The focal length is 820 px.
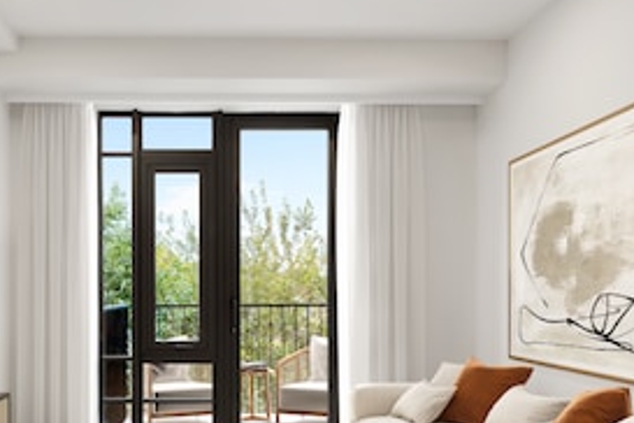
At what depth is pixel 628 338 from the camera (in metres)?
3.81

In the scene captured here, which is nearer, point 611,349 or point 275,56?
point 611,349

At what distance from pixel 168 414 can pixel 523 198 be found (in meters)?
3.03

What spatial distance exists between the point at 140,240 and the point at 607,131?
341 centimetres

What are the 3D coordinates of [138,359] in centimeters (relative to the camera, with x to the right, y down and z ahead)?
(-136, 111, 605)

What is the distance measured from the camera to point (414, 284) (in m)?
5.99

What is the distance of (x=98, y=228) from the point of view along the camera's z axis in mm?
6027

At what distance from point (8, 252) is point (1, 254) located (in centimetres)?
14

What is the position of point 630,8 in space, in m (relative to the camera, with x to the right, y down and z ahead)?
(1.41, -0.90, 4.07)

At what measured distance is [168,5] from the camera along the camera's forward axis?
476 centimetres

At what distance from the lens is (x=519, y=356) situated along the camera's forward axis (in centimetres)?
513

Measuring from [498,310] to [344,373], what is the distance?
1.17m

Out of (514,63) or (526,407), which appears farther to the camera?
(514,63)

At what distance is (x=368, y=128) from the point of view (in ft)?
20.1

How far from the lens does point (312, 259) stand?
6326 mm

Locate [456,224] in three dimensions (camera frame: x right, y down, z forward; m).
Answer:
(0.99, 0.11, 6.14)

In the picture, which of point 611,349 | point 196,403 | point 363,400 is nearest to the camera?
point 611,349

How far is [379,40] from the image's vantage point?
5486 millimetres

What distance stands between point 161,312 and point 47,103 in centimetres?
172

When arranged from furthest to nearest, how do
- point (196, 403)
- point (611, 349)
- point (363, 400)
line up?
point (196, 403) → point (363, 400) → point (611, 349)

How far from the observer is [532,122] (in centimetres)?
516

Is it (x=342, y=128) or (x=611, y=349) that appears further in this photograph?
(x=342, y=128)

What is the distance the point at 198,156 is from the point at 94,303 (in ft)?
4.51
